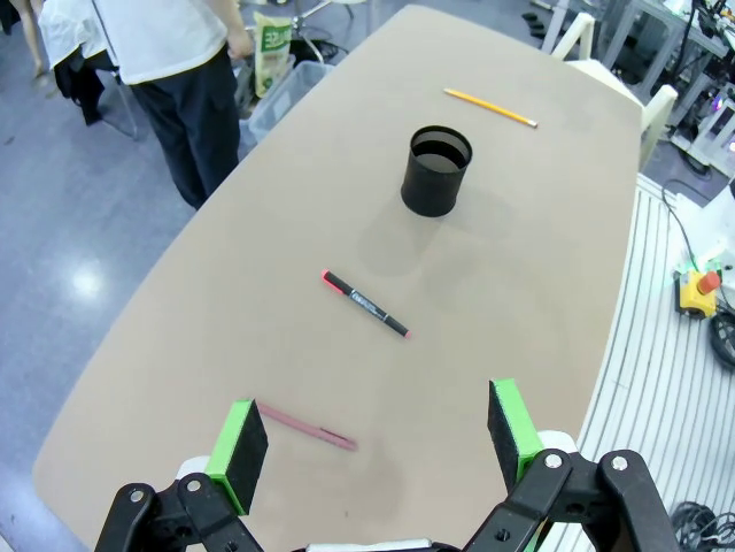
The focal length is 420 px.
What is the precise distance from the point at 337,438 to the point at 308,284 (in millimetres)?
198

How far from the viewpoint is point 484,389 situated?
485 millimetres

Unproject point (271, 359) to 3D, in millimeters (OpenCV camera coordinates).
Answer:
(-118, 89, 491)

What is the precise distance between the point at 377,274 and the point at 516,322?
194mm

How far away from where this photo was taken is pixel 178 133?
3.907 ft

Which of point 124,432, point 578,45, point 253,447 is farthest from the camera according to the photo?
point 578,45

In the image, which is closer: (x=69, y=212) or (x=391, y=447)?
(x=391, y=447)

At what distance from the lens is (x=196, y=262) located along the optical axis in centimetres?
53.9

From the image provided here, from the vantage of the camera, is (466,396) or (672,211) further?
(672,211)

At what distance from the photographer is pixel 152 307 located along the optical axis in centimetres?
50.9

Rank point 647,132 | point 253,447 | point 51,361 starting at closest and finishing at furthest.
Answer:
1. point 253,447
2. point 647,132
3. point 51,361

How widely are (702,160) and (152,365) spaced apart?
297.1 cm

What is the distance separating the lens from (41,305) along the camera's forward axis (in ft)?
4.759

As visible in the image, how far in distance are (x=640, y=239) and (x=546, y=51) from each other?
1928mm

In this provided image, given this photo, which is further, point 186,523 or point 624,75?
point 624,75

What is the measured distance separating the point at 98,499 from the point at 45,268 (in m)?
1.651

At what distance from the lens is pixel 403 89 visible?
0.699m

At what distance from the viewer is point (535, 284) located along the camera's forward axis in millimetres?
548

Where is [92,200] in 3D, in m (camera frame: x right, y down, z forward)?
(-1.329, -0.407, 1.672)

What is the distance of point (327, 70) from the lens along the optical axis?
1878 mm

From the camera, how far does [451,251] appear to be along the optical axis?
0.563m

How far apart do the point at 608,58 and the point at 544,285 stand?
7.202ft

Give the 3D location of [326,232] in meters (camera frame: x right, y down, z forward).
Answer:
(-0.058, -0.072, 0.566)
